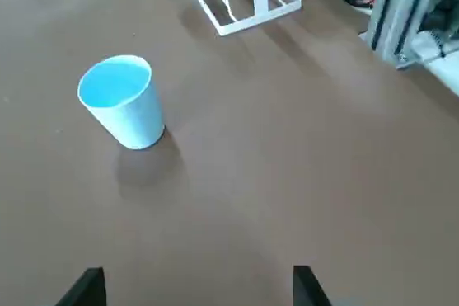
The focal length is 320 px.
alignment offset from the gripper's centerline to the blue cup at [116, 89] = left by 0.108 meters and up by 0.106 meters
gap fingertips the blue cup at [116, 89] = 0.264 meters
